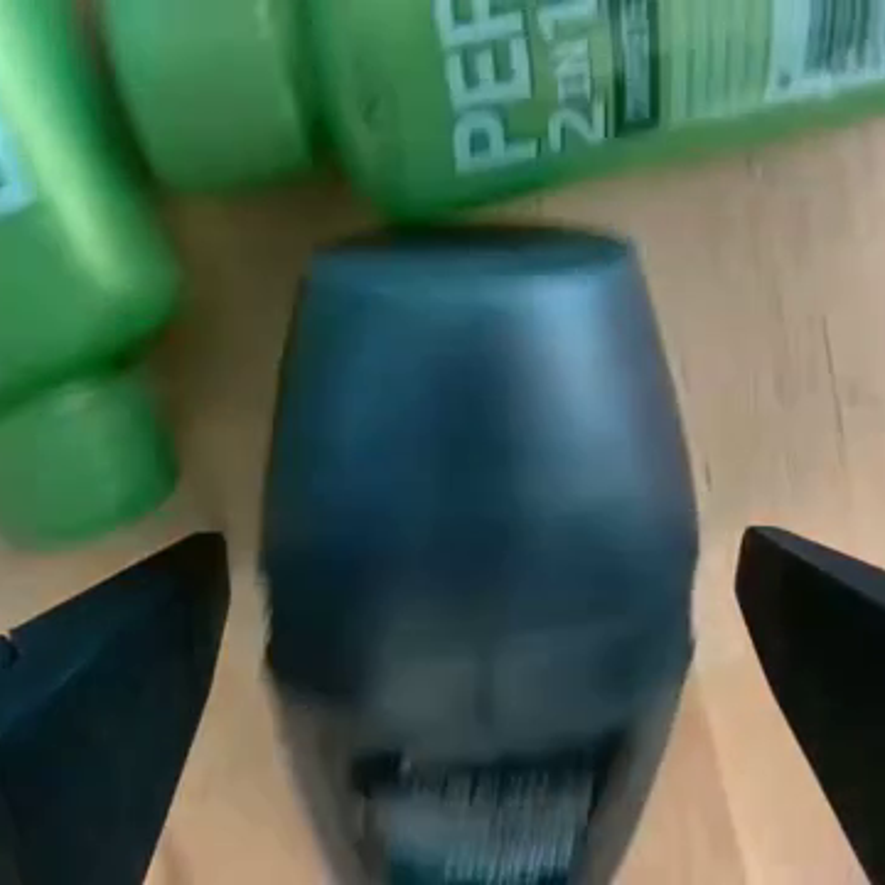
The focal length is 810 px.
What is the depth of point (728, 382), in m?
0.117
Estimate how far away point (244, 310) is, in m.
0.107
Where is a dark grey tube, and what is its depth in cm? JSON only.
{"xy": [480, 492], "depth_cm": 7.5}
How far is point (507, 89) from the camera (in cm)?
7.8
